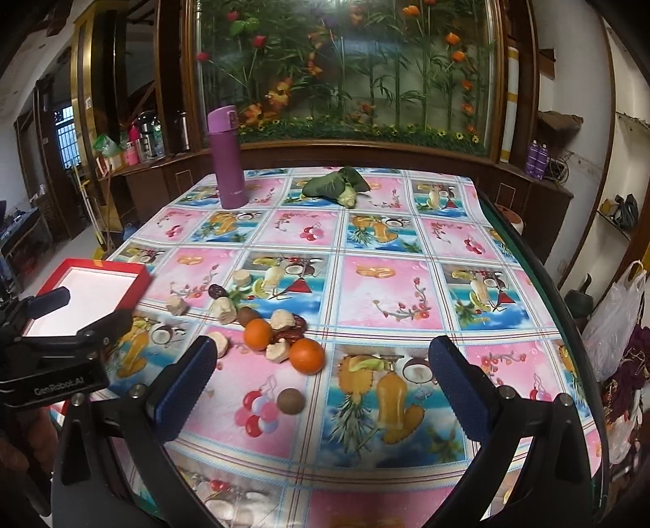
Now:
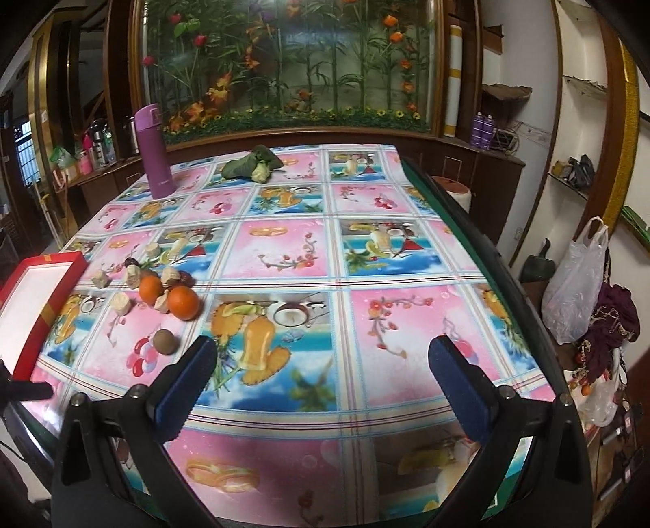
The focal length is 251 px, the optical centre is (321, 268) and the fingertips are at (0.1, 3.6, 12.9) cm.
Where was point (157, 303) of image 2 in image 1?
[269, 351]
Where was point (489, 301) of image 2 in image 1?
[563, 356]
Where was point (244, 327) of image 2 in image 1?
[376, 384]
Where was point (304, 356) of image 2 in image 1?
[436, 413]
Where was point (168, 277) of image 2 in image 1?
[283, 324]
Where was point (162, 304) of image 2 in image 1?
[280, 355]
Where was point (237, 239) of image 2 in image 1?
[344, 278]
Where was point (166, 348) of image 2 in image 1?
[295, 408]
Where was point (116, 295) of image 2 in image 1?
[208, 332]
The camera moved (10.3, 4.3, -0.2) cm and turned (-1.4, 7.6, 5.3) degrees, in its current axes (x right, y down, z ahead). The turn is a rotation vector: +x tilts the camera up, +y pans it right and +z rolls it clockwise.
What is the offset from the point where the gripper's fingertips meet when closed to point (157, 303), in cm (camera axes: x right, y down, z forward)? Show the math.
In image 1: (269, 351)
Lens distortion: too large to triangulate
Estimated depth ~ 22.3 cm
Right of the camera ~ -17.5 cm
Down from the camera ~ 3.7 cm
From the fingertips = (right, down, depth) - fingertips = (-17.5, 3.7, 22.3) - (0.1, 3.6, 12.9) = (-17.6, 0.1, 9.4) cm
Would the fingertips close on that exact spot? no
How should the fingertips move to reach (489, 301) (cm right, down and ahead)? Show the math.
In image 1: (563, 356)
Lens distortion: too large to triangulate
Estimated depth ~ 23.6 cm
Right of the camera ~ 19.0 cm
Down from the camera ~ 3.8 cm
From the fingertips = (right, down, depth) - fingertips = (19.0, 3.8, 23.6) - (0.1, 3.6, 12.9) = (18.9, 0.2, 10.7) cm
Would the fingertips close on that exact spot? no
